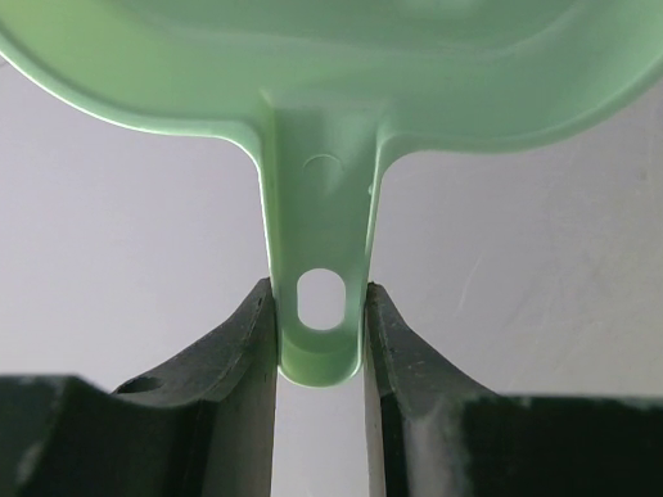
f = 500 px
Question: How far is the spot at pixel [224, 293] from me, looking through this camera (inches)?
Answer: 12.1

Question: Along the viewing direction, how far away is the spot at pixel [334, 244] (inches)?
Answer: 4.7

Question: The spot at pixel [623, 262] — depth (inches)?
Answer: 11.0

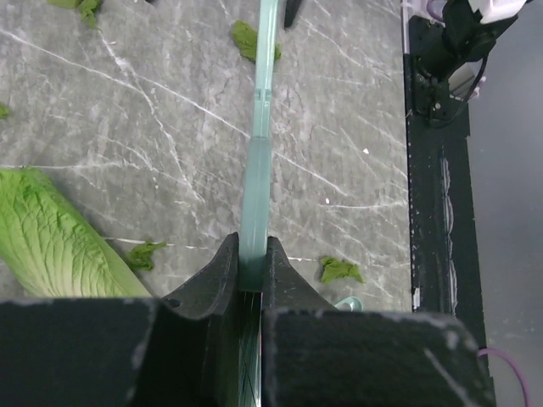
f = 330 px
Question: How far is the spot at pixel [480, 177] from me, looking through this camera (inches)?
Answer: 21.6

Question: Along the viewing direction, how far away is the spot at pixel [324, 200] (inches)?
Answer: 18.3

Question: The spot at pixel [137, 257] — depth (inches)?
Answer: 14.7

